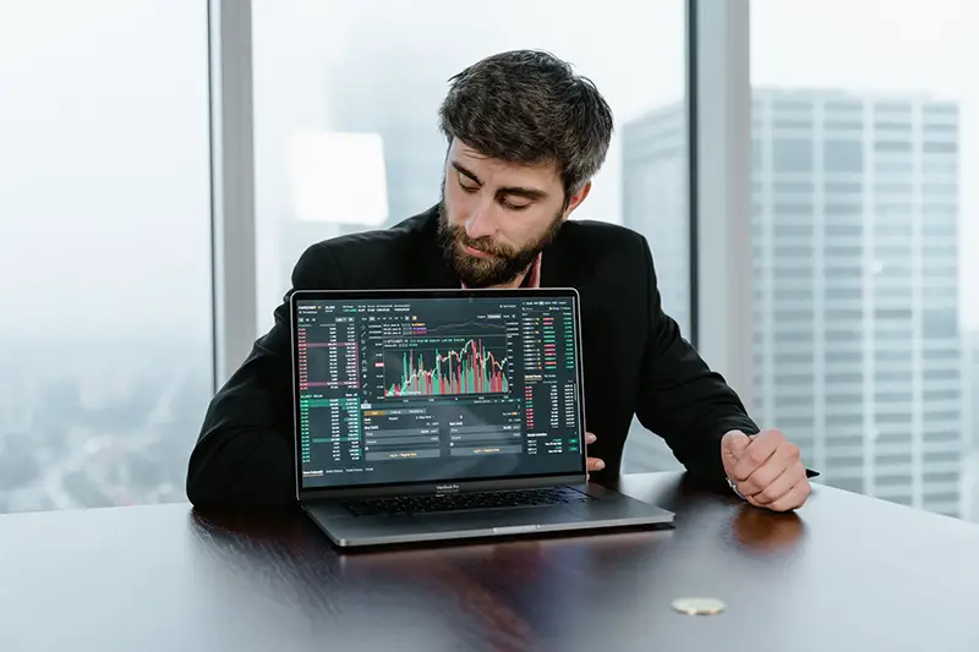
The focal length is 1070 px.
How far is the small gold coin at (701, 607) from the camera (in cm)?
89.6
